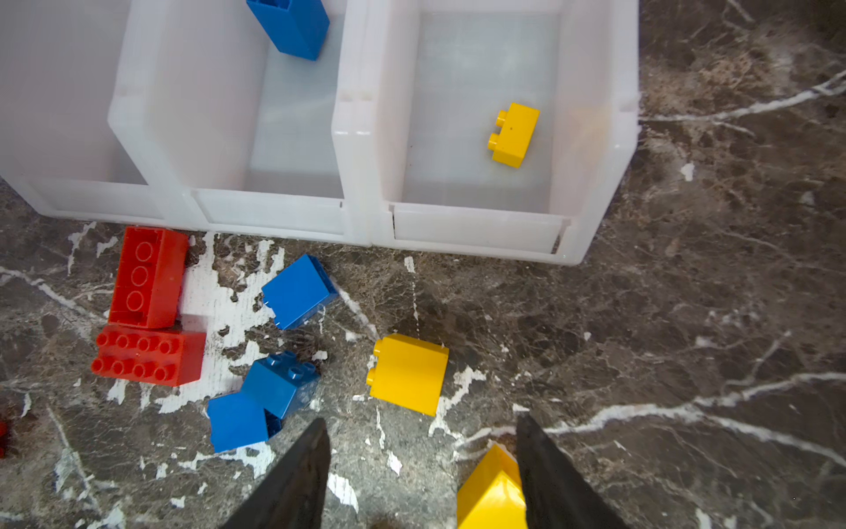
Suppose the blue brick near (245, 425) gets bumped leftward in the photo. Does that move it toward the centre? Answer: No.
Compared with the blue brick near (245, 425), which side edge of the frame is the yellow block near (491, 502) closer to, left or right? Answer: Right.
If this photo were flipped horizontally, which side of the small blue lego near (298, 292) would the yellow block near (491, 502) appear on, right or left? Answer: Left.
